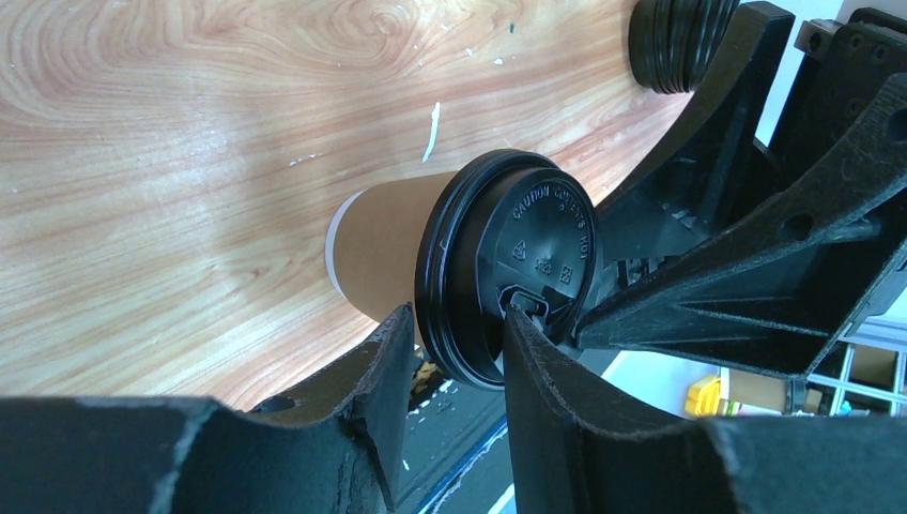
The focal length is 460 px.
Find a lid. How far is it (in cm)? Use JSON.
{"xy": [508, 248], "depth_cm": 15.3}
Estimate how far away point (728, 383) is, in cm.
72.0
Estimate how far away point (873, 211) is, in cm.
12.6
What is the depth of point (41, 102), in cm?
13.8
